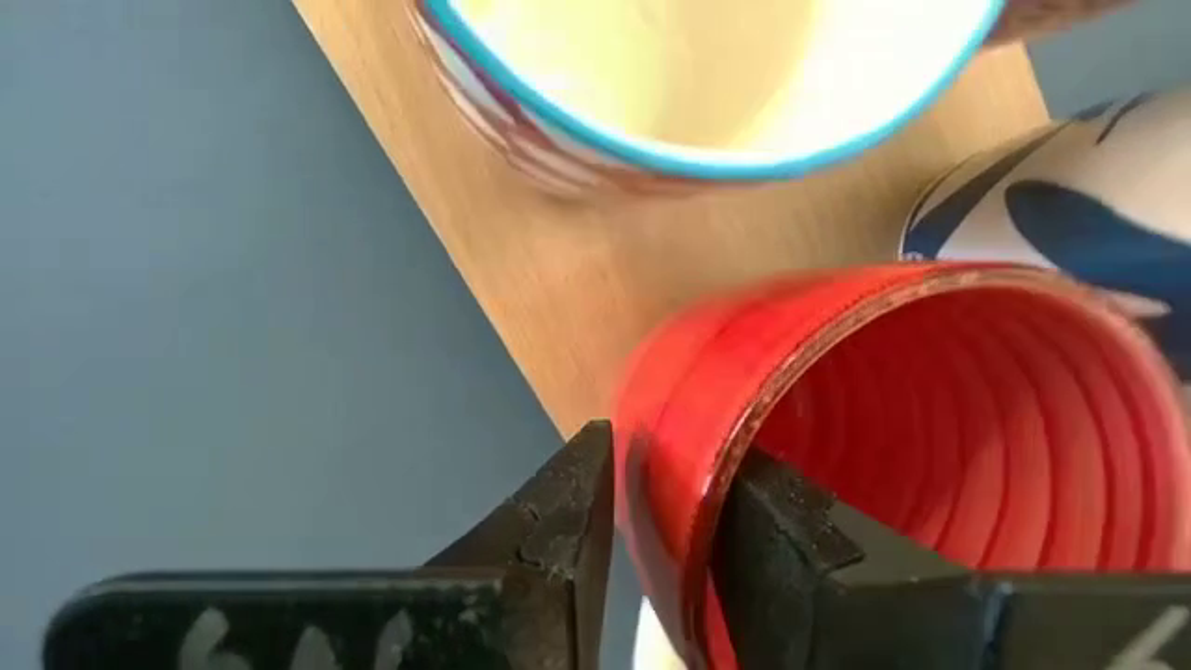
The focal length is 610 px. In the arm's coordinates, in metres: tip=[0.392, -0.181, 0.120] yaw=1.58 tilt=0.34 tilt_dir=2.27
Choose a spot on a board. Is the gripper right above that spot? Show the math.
Board: at (561, 280)
Where the gripper would land: (571, 372)
Offset right in the picture ≈ -0.003 m
Offset up in the picture ≈ 0.027 m
Picture right, in the arm's axes = (cos(yaw), sin(yaw)) = (cos(1.58), sin(1.58)) = (-0.009, 1.000)
Picture up, in the arm's axes = (-sin(yaw), cos(yaw)) = (-1.000, -0.009)
Move = offset right * picture right + offset up * picture up = -0.003 * (-0.009, 1.000) + 0.027 * (-1.000, -0.009) = (-0.027, -0.003) m
Goal = tip + move = (0.392, -0.181) + (-0.027, -0.003) = (0.365, -0.184) m
Length of the move = sqrt((-0.027)^2 + (-0.003)^2) = 0.027 m
Lined up (within 0.02 m)? 0.027 >= 0.02, so no
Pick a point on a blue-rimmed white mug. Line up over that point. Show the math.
Blue-rimmed white mug: at (708, 77)
Where the gripper would land: (571, 372)
Offset right in the picture ≈ 0.042 m
Offset up in the picture ≈ 0.086 m
Picture right, in the arm's axes = (cos(yaw), sin(yaw)) = (cos(1.58), sin(1.58)) = (-0.009, 1.000)
Picture up, in the arm's axes = (-sin(yaw), cos(yaw)) = (-1.000, -0.009)
Move = offset right * picture right + offset up * picture up = 0.042 * (-0.009, 1.000) + 0.086 * (-1.000, -0.009) = (-0.086, 0.041) m
Goal = tip + move = (0.392, -0.181) + (-0.086, 0.041) = (0.306, -0.140) m
Length of the move = sqrt((-0.086)^2 + 0.041^2) = 0.095 m
Lined up to begin with (within 0.02 m)? 0.095 >= 0.02, so no
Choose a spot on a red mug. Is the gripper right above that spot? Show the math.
Red mug: at (931, 428)
Where the gripper would land: (571, 372)
Offset right in the picture ≈ 0.065 m
Offset up in the picture ≈ -0.004 m
Picture right, in the arm's axes = (cos(yaw), sin(yaw)) = (cos(1.58), sin(1.58)) = (-0.009, 1.000)
Picture up, in the arm's axes = (-sin(yaw), cos(yaw)) = (-1.000, -0.009)
Move = offset right * picture right + offset up * picture up = 0.065 * (-0.009, 1.000) + (-0.004) * (-1.000, -0.009) = (0.003, 0.065) m
Goal = tip + move = (0.392, -0.181) + (0.003, 0.065) = (0.395, -0.116) m
Length of the move = sqrt(0.003^2 + 0.065^2) = 0.065 m
Lined up (within 0.02 m)? 0.065 >= 0.02, so no
